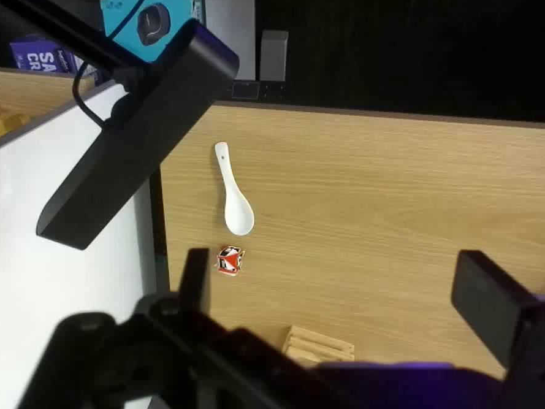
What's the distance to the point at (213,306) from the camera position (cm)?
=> 78.7 cm.
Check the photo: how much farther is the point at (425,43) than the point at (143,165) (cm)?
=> 97.9 cm.
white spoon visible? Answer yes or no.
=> Yes.
